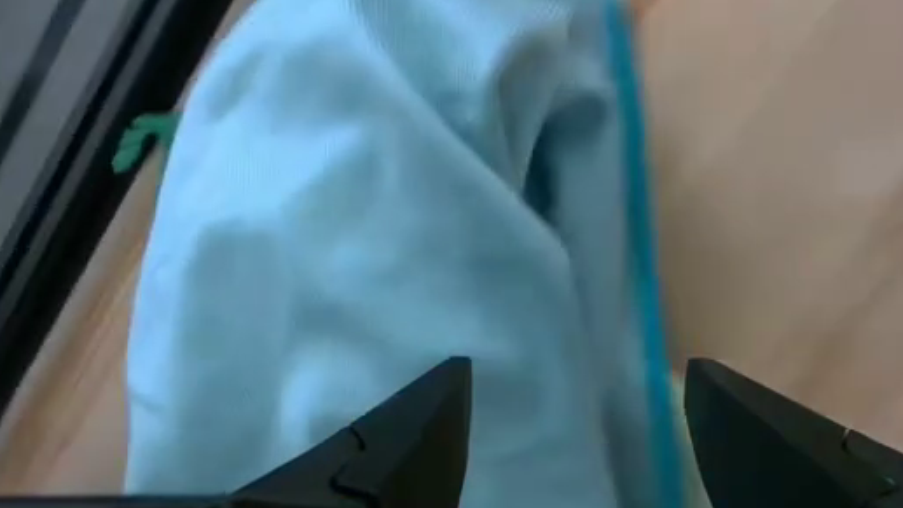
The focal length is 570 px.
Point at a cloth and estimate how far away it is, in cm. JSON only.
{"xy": [402, 224], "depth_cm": 13.4}
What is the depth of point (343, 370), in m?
0.136
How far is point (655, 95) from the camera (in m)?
0.178
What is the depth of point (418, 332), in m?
0.135
